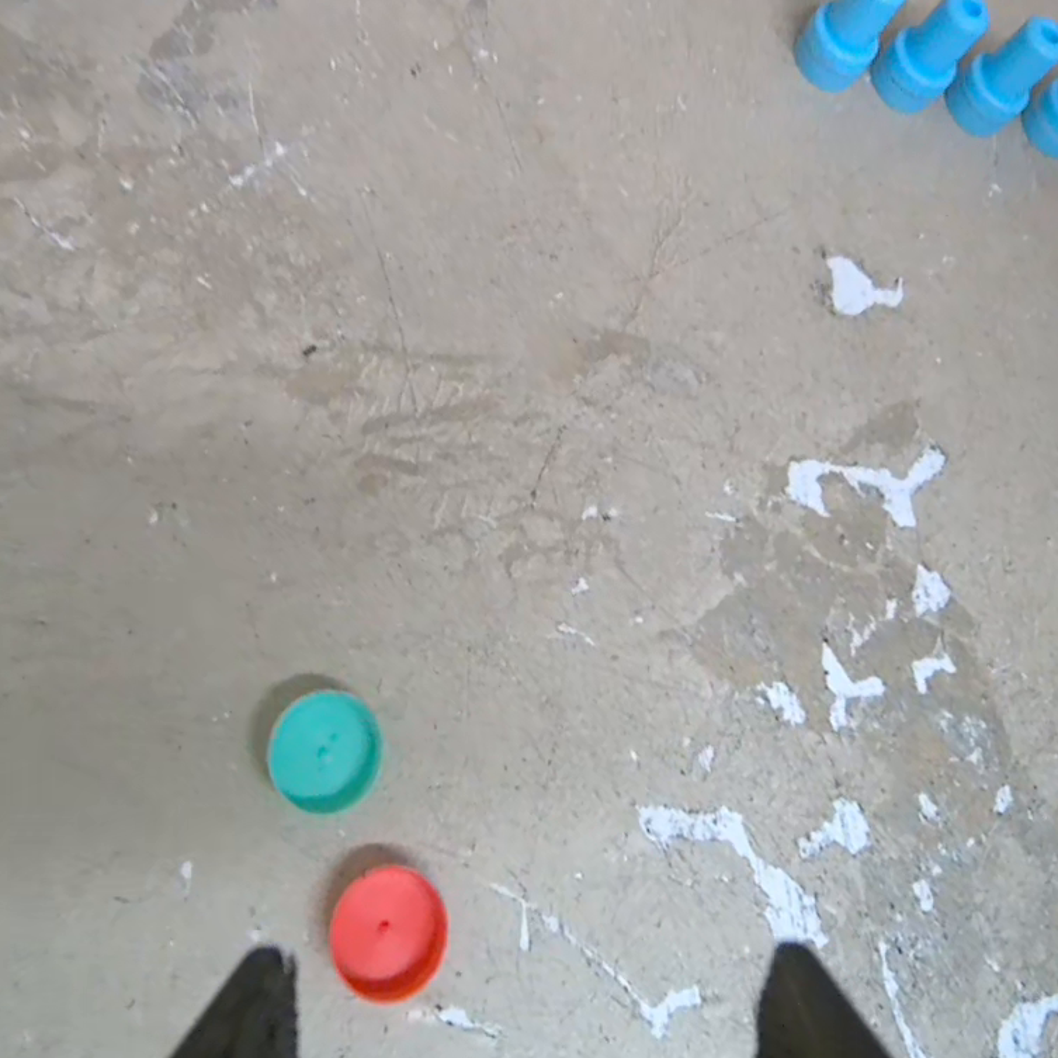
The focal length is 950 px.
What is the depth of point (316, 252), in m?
0.26
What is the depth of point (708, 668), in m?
0.26
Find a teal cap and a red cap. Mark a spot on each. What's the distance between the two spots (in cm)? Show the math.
Teal cap: pixel (322, 752), depth ~ 22.3 cm
Red cap: pixel (389, 932), depth ~ 21.6 cm
Difference across the image ~ 4.0 cm
Depth difference = 22.3 - 21.6 = 0.7 cm
Distance = sqrt(difference across the image**2 + depth difference**2) = sqrt(4.0**2 + 0.7**2) = 4.1 cm
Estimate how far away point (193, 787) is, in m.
0.21
